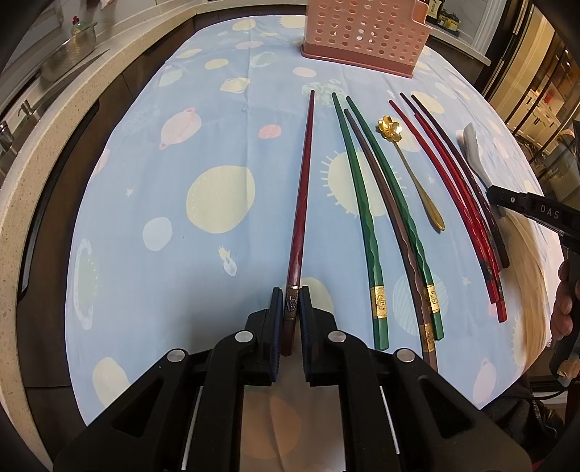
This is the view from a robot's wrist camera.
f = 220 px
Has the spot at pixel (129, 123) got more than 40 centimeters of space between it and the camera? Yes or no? No
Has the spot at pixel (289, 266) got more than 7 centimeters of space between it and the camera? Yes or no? Yes
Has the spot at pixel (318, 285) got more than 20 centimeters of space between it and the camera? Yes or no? No
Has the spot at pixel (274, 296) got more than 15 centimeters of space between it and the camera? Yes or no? No
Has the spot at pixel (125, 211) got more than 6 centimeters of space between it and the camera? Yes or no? Yes
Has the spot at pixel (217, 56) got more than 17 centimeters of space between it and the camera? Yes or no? Yes
